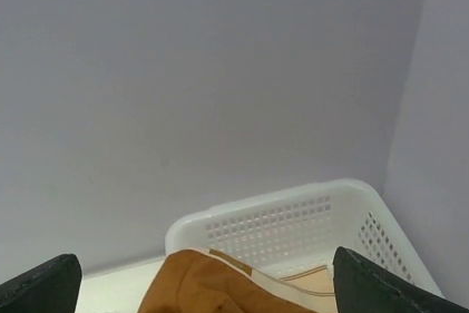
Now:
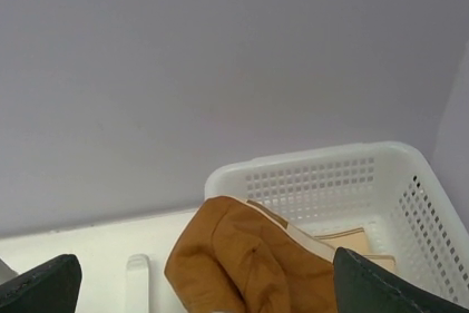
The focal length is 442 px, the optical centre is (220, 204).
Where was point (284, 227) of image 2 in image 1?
[249, 274]
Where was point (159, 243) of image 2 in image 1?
[124, 299]
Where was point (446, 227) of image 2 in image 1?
[404, 262]
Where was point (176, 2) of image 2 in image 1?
[120, 66]
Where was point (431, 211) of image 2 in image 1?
[389, 246]
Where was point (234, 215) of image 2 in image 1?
[197, 270]
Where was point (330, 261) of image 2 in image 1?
[297, 303]
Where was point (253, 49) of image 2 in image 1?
[202, 104]
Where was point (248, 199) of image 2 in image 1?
[211, 249]
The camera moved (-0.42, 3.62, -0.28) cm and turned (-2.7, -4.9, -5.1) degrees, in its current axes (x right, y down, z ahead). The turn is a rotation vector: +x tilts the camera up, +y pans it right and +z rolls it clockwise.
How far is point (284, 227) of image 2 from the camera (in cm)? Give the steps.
In image 1: (249, 274)
Lens distortion: small
Corrected for the turn = (249, 274) rotated by (2.7, 4.9, 5.1) degrees = (281, 257)
Disparity in y = 257 − 227 = 30 px
Pixels from centre = 257 − 204 = 53 px
Depth = (focal length × move down − pixels from centre × move ahead) / disparity = (442 × 3.62 − 53 × (-0.28)) / 30 = (1600.04 − (-14.84)) / 30 = 1614.88 / 30 = 53.8 cm
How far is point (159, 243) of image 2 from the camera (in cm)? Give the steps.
In image 1: (124, 299)
Lens distortion: small
Corrected for the turn = (124, 299) rotated by (2.7, 4.9, 5.1) degrees = (157, 269)
Disparity in y = 269 − 243 = 26 px
Pixels from centre = 269 − 204 = 65 px
Depth = (focal length × move down − pixels from centre × move ahead) / disparity = (442 × 3.62 − 65 × (-0.28)) / 26 = (1600.04 − (-18.2)) / 26 = 1618.24 / 26 = 62.2 cm
